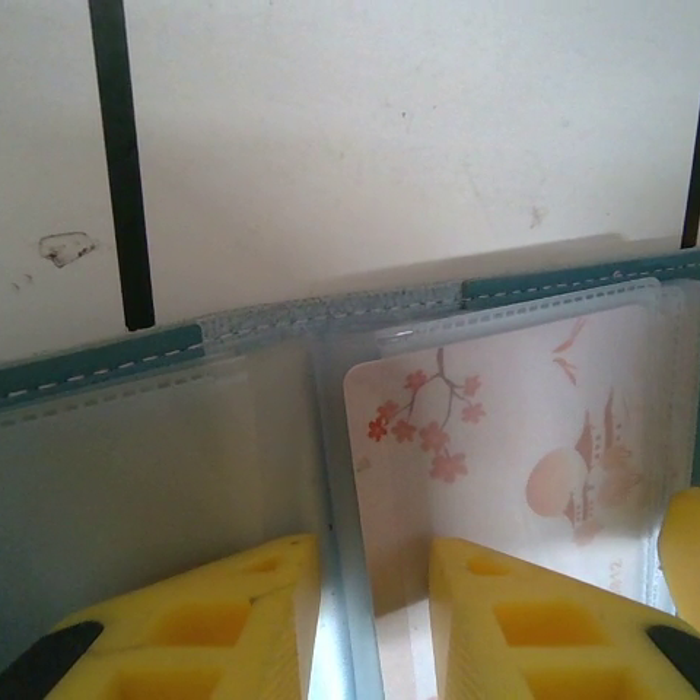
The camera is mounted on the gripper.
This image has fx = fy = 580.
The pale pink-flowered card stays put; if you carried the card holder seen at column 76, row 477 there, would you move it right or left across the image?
Right.

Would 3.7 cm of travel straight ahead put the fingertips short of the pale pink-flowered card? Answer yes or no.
No.

